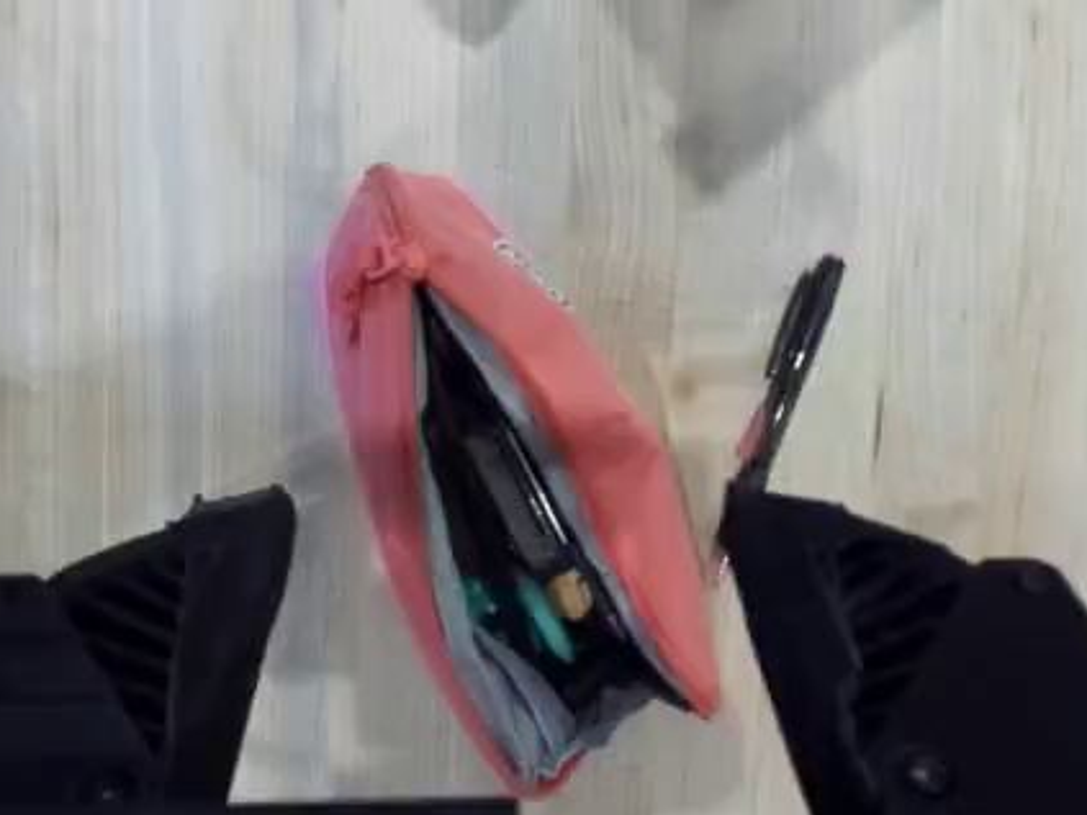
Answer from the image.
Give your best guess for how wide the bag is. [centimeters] 9.8
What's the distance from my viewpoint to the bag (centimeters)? 36.3
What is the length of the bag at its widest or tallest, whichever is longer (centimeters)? 22.1
